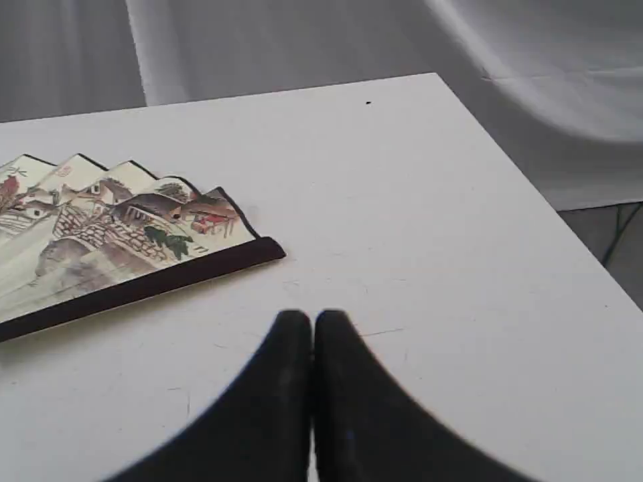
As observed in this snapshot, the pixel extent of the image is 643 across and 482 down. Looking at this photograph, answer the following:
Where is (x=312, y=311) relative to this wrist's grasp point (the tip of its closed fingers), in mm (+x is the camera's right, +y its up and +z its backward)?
(-4, -22, -271)

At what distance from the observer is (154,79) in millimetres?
1313

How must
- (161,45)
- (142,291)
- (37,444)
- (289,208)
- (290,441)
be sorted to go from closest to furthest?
(290,441) → (37,444) → (142,291) → (289,208) → (161,45)

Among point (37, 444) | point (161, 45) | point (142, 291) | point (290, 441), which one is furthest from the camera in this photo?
point (161, 45)

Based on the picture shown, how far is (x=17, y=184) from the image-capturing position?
537 mm

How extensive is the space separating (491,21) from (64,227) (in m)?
1.132

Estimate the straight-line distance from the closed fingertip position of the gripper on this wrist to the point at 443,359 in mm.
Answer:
249

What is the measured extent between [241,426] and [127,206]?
0.439 meters

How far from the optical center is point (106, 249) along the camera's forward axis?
43.8 cm

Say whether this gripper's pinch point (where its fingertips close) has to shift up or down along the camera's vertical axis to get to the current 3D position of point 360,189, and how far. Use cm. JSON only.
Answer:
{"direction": "up", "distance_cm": 6.6}

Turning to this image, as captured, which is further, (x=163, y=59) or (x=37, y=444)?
(x=163, y=59)

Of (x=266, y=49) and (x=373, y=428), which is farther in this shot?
(x=266, y=49)

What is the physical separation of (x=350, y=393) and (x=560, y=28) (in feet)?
4.770

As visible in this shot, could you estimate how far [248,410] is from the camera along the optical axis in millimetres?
79

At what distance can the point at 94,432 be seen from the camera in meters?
0.330

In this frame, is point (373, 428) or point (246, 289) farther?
point (246, 289)

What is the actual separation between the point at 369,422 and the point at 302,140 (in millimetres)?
517

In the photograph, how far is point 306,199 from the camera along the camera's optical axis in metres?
0.498

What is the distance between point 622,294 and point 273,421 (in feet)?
1.212

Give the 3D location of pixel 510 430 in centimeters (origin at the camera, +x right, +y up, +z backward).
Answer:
(9.5, -9.6, -31.7)

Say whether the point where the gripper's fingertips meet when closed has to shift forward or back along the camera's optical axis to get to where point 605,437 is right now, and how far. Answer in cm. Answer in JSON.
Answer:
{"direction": "forward", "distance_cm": 19.0}

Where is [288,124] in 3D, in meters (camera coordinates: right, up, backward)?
(-0.034, 0.117, -0.610)

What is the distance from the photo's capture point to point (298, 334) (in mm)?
104

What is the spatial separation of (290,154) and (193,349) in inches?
9.49

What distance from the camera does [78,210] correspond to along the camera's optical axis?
48.5 centimetres

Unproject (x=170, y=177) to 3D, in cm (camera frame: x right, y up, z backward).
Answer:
(-13.2, 5.6, -52.9)

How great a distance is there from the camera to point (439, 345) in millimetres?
365
